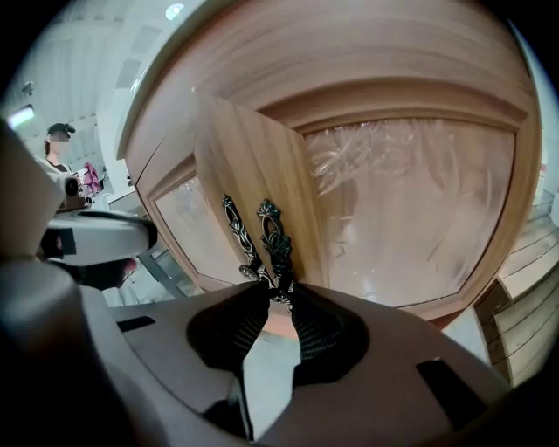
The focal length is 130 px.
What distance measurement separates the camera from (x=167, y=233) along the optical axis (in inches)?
8.84

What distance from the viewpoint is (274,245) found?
0.329 feet

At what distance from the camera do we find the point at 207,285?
269mm

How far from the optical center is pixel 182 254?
0.801 ft

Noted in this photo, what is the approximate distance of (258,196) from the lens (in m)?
0.11

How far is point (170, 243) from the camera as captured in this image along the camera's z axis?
232mm

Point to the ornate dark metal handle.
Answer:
(272, 230)

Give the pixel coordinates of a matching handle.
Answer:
(234, 230)
